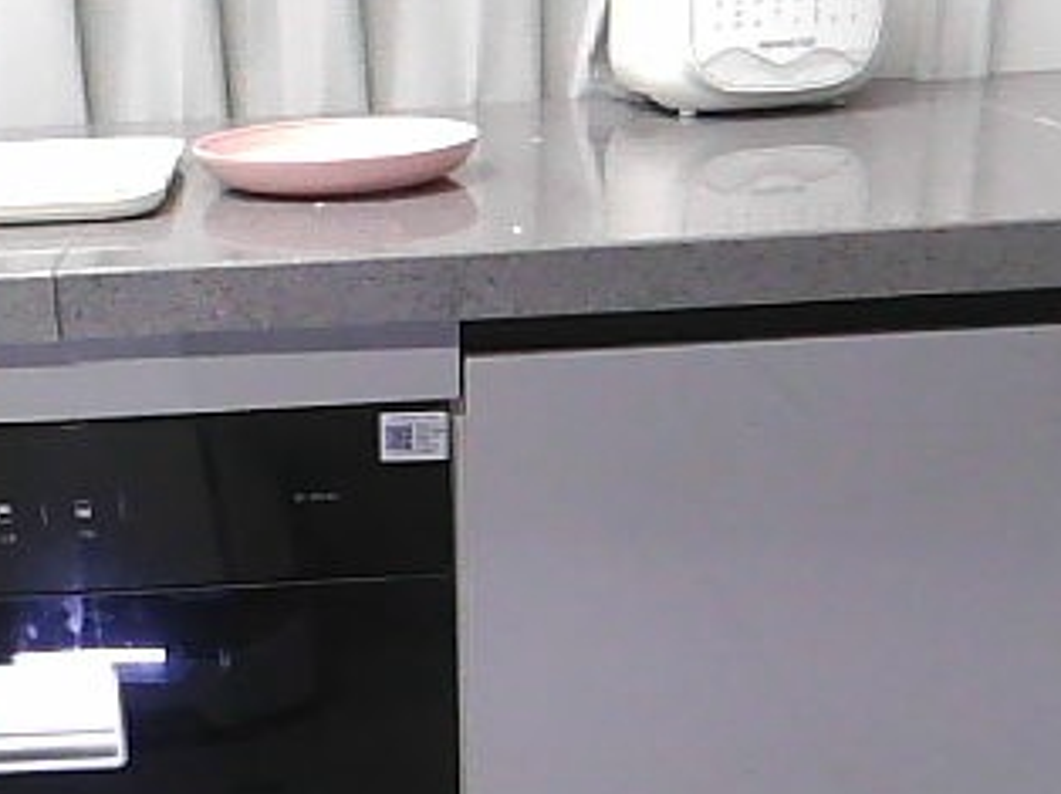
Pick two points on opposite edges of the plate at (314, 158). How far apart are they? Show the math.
Physical size ≈ 17.6 cm
Edge pixels: (205, 165), (471, 149)
Size in pixels = √((471 - 205)² + (165 - 149)²) = 266 px
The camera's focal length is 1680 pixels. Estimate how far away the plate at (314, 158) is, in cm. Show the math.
Distance from the camera = focal length × physical size / size in pixels = 1680 × 17.6 / 266 = 111.2 cm
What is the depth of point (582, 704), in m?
1.063
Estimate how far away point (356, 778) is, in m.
1.089
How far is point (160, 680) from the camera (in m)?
1.058
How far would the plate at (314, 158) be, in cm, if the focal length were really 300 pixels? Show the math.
Distance from the camera = focal length × physical size / size in pixels = 300 × 17.6 / 266 = 19.8 cm
